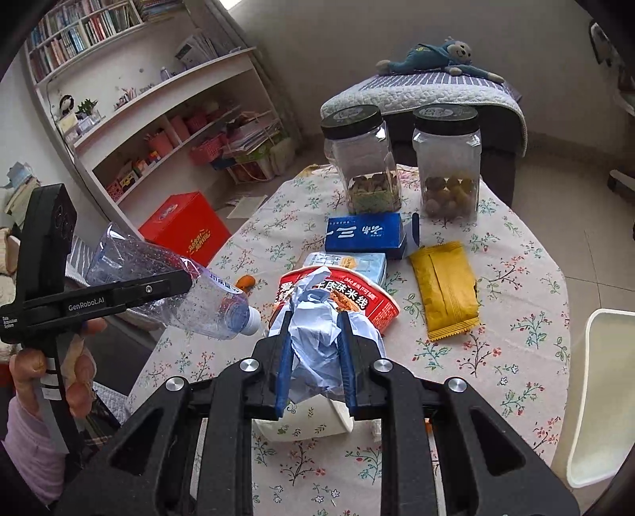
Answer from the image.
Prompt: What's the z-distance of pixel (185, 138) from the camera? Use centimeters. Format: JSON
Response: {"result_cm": 104.3}

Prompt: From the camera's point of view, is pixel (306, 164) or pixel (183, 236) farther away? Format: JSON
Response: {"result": "pixel (306, 164)"}

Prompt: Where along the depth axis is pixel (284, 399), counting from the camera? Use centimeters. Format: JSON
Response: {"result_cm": 7.2}

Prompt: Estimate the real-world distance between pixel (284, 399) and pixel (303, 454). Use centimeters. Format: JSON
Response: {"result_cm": 20.0}

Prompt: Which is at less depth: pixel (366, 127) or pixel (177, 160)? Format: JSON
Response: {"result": "pixel (366, 127)"}

